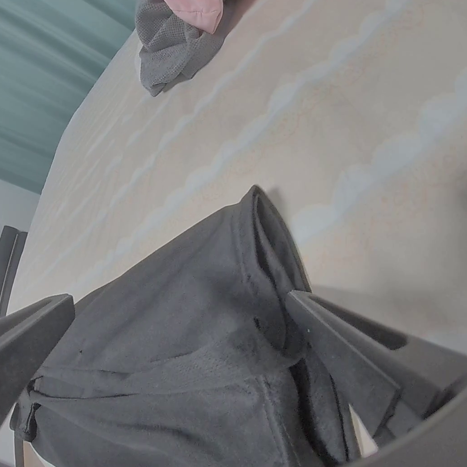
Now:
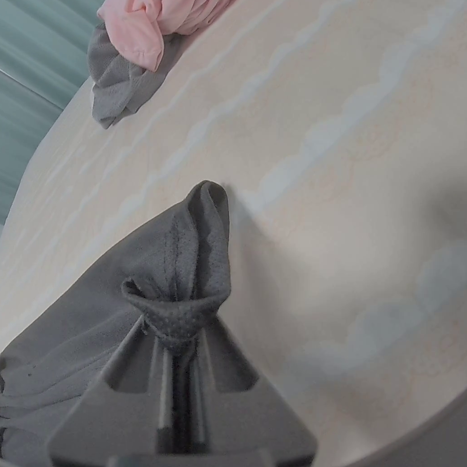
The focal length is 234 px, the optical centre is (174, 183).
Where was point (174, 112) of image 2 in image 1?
[246, 76]
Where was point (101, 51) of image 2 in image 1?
[151, 12]
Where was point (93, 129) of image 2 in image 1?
[139, 96]
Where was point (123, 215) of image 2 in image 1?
[192, 189]
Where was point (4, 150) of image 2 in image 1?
[37, 122]
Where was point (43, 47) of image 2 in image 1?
[74, 17]
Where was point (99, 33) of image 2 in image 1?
out of view
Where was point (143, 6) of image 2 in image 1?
out of view
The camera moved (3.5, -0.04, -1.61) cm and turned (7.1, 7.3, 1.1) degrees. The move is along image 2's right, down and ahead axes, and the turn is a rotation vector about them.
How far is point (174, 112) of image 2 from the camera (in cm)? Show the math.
Same point in image 1: (246, 76)
Lens distortion: too large to triangulate
Depth ~ 21.9 cm
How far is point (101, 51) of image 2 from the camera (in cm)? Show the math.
Same point in image 1: (151, 12)
Lens distortion: too large to triangulate
Depth ~ 28.9 cm
